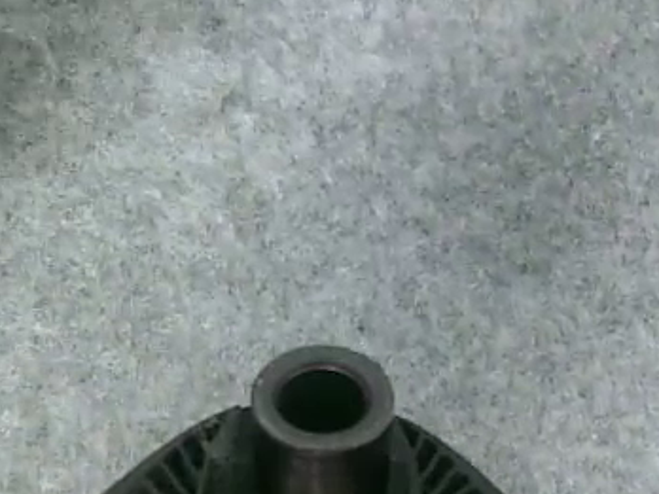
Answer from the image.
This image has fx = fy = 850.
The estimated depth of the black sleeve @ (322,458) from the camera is 11cm.
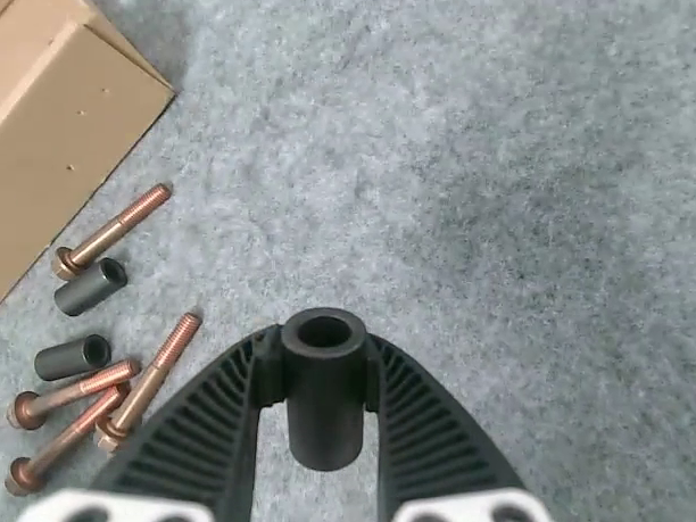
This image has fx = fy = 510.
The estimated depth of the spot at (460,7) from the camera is 24cm.
